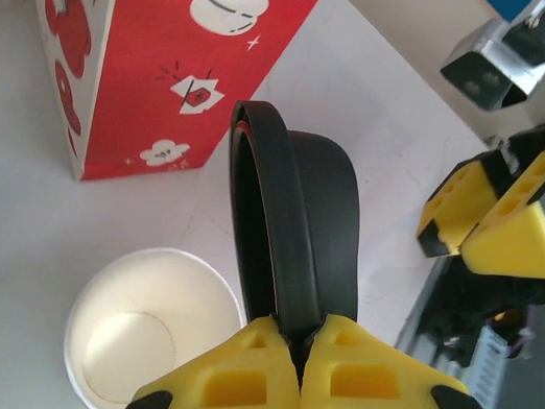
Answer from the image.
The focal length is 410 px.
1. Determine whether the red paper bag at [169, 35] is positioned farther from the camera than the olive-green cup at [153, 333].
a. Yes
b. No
b
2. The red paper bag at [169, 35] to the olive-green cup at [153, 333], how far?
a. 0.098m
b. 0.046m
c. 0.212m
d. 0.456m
c
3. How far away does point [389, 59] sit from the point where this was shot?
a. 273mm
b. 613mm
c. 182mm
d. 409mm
b
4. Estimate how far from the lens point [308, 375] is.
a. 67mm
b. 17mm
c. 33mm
a
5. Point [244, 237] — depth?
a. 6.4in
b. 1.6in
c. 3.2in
a
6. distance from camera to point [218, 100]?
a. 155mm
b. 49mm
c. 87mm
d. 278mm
d
